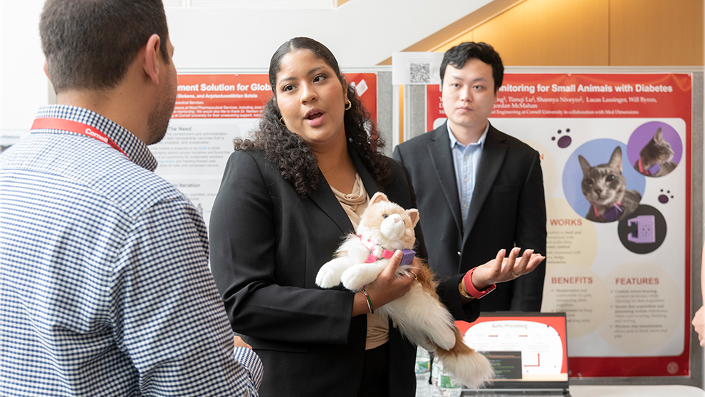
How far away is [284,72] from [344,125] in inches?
11.6

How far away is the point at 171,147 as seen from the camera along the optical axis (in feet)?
9.64

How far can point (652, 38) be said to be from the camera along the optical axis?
11.8 ft

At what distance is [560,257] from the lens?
9.88ft

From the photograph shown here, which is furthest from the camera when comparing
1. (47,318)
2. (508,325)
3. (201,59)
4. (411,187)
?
(201,59)

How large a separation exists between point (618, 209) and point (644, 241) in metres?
0.26

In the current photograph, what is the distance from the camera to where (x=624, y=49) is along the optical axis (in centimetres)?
354

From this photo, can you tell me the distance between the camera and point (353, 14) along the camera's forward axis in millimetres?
2977

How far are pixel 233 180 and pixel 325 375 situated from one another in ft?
1.93

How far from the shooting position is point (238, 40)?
2.94 meters

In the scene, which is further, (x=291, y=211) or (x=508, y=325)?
(x=508, y=325)

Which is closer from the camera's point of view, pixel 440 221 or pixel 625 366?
pixel 440 221

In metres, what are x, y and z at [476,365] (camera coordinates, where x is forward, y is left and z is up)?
(1.37, -0.35, -0.48)

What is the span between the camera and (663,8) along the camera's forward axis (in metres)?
3.54

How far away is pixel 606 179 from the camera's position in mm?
3016

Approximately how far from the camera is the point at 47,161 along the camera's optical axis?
2.30 feet

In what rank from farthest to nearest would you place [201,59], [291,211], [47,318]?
[201,59] → [291,211] → [47,318]

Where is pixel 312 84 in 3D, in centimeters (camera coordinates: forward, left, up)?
(143, 12, 34)

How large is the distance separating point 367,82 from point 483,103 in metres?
0.76

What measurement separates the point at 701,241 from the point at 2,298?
141 inches

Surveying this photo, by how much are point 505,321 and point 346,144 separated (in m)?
1.28

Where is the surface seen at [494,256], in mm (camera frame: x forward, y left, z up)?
(2480, -740, -304)

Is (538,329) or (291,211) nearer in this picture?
(291,211)
